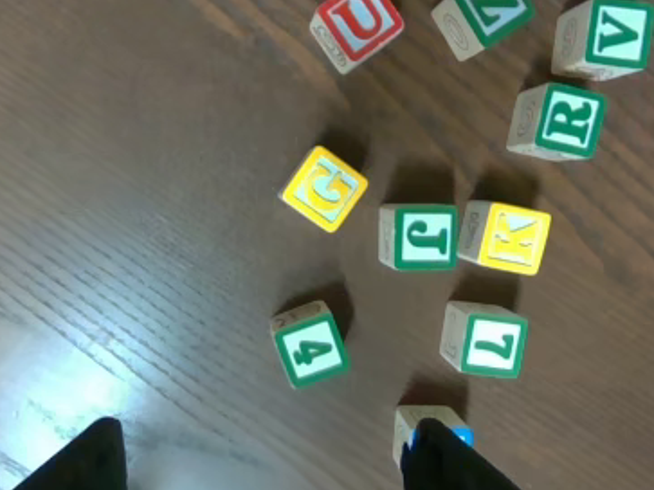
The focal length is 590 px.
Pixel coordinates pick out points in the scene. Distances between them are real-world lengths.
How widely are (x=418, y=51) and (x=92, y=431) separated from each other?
0.260 m

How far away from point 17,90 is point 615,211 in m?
0.311

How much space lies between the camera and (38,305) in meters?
0.284

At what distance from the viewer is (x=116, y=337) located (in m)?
0.292

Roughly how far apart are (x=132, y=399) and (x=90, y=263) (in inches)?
2.91

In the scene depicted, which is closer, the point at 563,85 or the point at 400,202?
the point at 563,85

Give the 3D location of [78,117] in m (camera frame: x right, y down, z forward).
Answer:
(-0.123, -0.063, 0.278)

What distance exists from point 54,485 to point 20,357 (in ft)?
0.823

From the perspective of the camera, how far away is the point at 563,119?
28.1cm

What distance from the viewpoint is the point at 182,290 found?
29.4 cm

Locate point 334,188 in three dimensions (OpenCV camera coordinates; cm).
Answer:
(0.2, -2.6, 27.0)

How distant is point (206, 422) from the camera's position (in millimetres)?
303

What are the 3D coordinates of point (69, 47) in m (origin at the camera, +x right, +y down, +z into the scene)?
(-0.126, -0.097, 0.274)

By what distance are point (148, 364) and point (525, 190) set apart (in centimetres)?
21.5

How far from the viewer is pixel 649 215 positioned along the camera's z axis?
12.82 inches

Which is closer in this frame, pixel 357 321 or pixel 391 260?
pixel 391 260

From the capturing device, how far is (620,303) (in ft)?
1.079

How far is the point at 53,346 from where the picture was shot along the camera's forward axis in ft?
0.944

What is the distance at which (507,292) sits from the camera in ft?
1.047

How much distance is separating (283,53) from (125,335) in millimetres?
164
